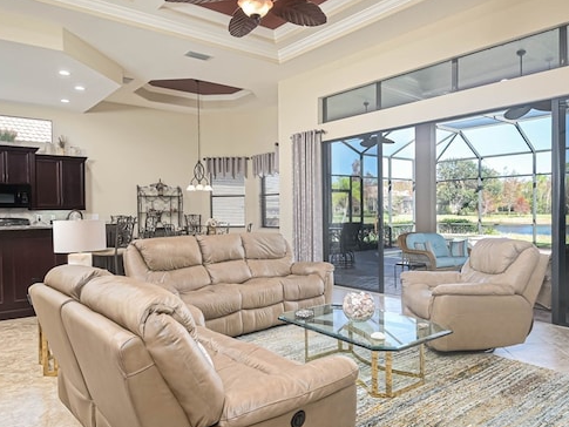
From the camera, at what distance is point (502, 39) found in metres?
4.29

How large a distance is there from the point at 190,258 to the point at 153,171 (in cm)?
554

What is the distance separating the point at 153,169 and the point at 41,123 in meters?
2.25

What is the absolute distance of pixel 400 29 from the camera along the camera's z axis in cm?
507

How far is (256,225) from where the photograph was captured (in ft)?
30.7

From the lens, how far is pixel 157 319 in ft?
4.43

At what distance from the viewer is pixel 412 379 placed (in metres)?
2.91

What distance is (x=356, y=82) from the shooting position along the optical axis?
19.5 ft

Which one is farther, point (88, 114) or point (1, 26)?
point (88, 114)

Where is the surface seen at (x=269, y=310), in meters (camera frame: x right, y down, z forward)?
(-0.15, 1.00, 4.24)

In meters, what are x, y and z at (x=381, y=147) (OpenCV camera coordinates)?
(1.43, -0.97, 5.89)

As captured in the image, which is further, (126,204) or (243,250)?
(126,204)

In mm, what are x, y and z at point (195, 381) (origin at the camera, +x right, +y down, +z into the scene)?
(-297, 564, 1397)

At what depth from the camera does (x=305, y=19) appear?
3633 mm

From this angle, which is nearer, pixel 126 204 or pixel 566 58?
pixel 566 58

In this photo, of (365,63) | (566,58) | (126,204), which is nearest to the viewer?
(566,58)

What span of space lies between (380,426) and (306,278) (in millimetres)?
2323

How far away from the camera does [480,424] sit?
7.56 ft

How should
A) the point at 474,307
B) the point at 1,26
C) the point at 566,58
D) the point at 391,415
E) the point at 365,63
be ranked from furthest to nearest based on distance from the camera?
the point at 365,63
the point at 1,26
the point at 566,58
the point at 474,307
the point at 391,415

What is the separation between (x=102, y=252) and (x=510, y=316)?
4308 mm

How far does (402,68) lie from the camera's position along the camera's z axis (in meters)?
5.31

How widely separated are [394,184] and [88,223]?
18.1 ft

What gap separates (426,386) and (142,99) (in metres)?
7.78
